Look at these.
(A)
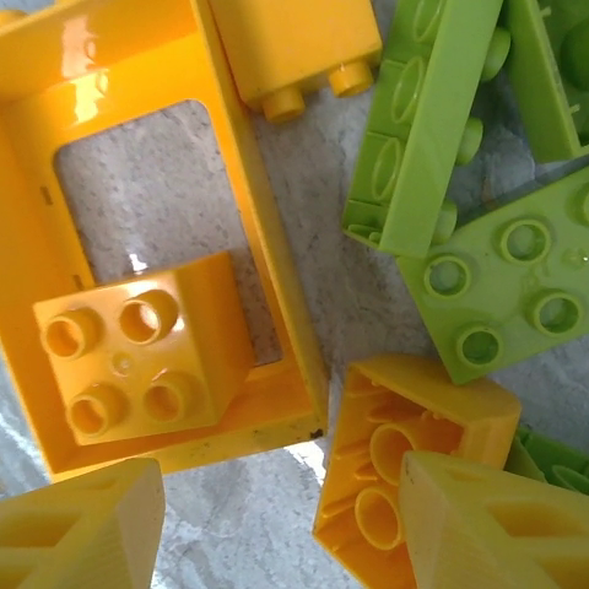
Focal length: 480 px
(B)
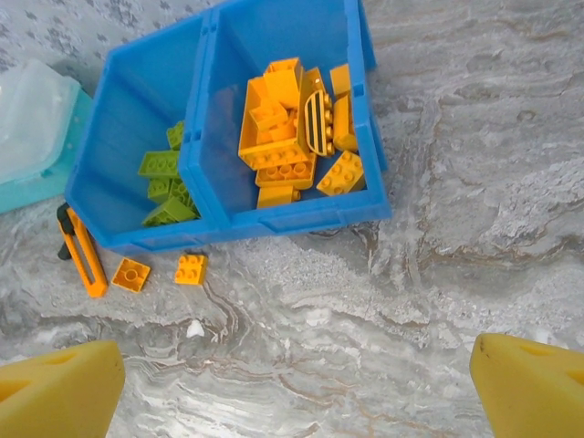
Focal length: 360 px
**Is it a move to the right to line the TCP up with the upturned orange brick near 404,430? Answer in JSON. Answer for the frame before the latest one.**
{"answer": true}

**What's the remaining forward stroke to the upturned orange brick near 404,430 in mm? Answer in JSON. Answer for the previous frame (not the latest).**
{"answer_mm": 9}

